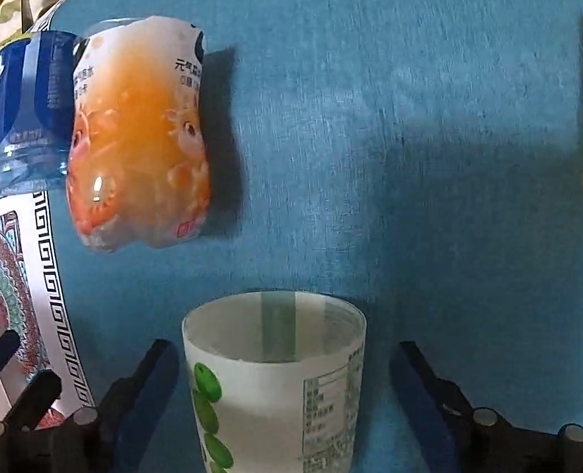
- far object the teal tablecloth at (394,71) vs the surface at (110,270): the surface at (110,270)
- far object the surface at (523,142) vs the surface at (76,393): the surface at (76,393)
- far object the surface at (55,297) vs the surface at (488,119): the surface at (55,297)
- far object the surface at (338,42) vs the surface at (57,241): the surface at (57,241)
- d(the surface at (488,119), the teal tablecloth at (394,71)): 4.0 cm
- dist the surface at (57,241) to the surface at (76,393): 13.6 cm
